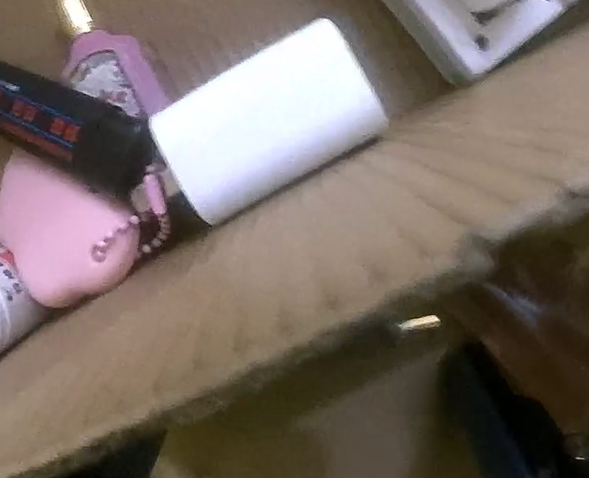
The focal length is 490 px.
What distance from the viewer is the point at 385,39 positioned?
4.34 inches

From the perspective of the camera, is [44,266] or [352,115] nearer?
[352,115]

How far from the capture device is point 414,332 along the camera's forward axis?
109mm

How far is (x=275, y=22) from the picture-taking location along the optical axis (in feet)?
0.365

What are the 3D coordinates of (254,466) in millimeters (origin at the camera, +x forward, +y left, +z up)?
(112, 10, -57)

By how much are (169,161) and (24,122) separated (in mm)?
44

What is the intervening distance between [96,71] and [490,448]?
0.116 meters

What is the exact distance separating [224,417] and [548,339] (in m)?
0.081

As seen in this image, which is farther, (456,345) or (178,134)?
(456,345)

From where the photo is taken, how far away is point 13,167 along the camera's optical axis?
0.350 feet

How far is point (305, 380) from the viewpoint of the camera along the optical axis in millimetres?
112

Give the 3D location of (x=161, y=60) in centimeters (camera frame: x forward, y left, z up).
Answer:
(11.4, 3.4, 4.4)

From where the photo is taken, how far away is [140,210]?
9.8 cm

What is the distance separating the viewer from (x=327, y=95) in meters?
0.080

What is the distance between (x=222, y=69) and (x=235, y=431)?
0.089 metres

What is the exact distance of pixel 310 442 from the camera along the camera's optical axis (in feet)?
0.363

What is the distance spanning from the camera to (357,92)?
0.080m

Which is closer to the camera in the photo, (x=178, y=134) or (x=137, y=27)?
(x=178, y=134)

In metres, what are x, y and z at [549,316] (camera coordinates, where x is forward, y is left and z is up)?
(0.104, -0.061, -0.019)

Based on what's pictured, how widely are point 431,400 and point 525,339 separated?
2.7 centimetres

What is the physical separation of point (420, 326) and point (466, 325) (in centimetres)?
1.1
